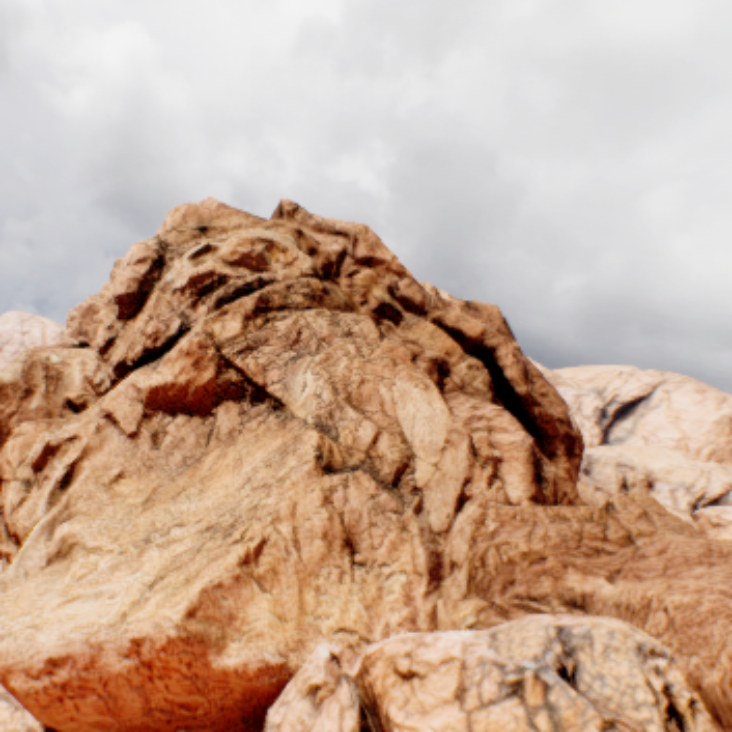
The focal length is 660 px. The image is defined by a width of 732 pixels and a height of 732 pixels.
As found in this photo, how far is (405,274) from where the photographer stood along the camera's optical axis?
4004 cm

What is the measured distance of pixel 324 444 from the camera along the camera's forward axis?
94.4ft

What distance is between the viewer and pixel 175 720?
23.5 metres

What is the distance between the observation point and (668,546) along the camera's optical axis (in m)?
27.5

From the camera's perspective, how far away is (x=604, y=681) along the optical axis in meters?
21.3

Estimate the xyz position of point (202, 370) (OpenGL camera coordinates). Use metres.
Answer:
(-7.63, -0.21, -29.72)

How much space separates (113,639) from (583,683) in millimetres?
15451

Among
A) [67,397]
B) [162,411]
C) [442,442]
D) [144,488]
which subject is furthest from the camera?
[67,397]

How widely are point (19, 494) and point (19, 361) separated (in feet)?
56.0

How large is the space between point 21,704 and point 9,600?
12.1 feet

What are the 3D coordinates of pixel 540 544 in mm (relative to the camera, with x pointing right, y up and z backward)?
(7041, -7458, -29030)

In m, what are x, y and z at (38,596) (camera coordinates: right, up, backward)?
(-12.49, -8.77, -23.86)

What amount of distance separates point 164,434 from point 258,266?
32.4ft

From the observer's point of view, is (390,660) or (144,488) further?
(144,488)

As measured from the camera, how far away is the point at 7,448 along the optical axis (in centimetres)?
3173

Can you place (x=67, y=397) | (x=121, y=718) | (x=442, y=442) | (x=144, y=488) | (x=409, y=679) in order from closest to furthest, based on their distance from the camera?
(x=409, y=679), (x=121, y=718), (x=144, y=488), (x=442, y=442), (x=67, y=397)

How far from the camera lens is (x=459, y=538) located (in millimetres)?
30844

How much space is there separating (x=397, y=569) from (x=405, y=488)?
12.7 feet

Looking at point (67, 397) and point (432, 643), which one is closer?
point (432, 643)

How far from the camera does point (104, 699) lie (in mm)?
22779

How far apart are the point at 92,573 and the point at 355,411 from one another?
43.0 ft

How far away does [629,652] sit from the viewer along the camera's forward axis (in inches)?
860

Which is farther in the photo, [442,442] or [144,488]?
[442,442]
